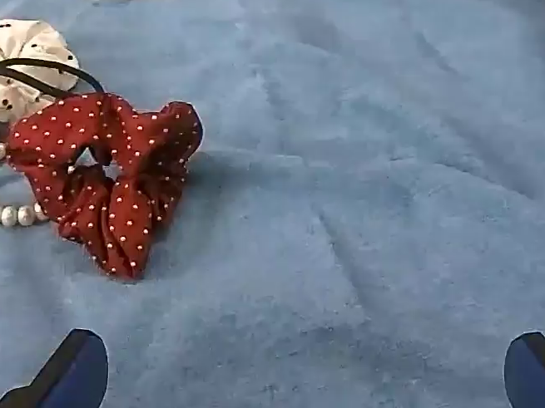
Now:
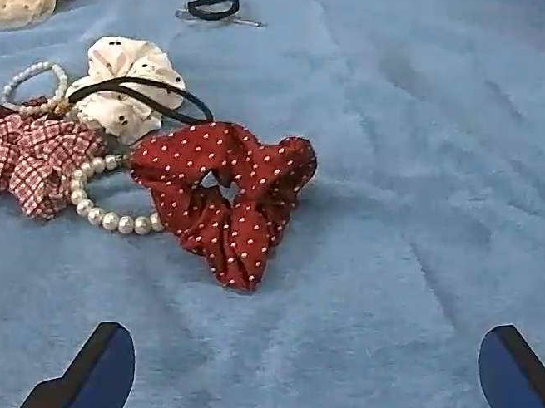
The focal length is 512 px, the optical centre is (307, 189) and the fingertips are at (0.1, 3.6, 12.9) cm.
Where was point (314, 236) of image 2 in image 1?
[210, 214]
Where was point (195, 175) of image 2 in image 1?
[67, 154]
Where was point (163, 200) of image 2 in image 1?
[37, 185]
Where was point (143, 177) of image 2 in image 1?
[18, 162]
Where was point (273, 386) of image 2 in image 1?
[161, 385]
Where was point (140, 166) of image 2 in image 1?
[15, 150]
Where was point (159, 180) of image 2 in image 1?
[33, 164]
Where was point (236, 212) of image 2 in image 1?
[114, 192]
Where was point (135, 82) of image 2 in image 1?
[23, 64]
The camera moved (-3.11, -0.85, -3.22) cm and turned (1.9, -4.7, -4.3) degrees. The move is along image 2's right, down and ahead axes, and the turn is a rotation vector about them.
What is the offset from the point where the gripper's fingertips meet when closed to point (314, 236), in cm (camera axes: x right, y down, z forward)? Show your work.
In image 1: (210, 214)
Lens distortion: small
With the camera's turn undone = (210, 214) rotated by (-1.9, 4.7, 4.3) degrees = (251, 225)
Disparity in x = 251 - 314 = -63 px
Pixels from centre = 251 - 307 = -56 px
Depth = (focal length · move right - pixels from centre · move ahead) / disparity = (512 · (-3.11) - (-56) · (-3.22)) / (-63) = (-1592.32 - 180.32) / (-63) = -1772.64 / (-63) = 28.1 cm
Right of the camera = (x - centre x) · depth / focal length = (314 - 307) · 28.1 / 512 = 0.4 cm
Down from the camera = (y - centre y) · depth / focal length = (236 - 189) · 28.1 / 512 = 2.6 cm
From the fingertips = (right, down, depth) - fingertips = (0.4, 2.6, 28.1) - (0.1, 3.6, 12.9) = (0.3, -1.0, 15.2) cm
Is that point where the fingertips would close? no
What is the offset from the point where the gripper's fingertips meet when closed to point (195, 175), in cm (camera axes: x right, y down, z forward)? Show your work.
In image 1: (67, 154)
Lens distortion: too large to triangulate
Depth ≈ 24.6 cm
Right of the camera = (x - centre x) · depth / focal length = (195 - 307) · 24.6 / 512 = -5.4 cm
Down from the camera = (y - centre y) · depth / focal length = (175 - 189) · 24.6 / 512 = -0.7 cm
From the fingertips = (right, down, depth) - fingertips = (-5.4, -0.7, 24.6) - (0.1, 3.6, 12.9) = (-5.5, -4.3, 11.7) cm
Is that point where the fingertips would close? no
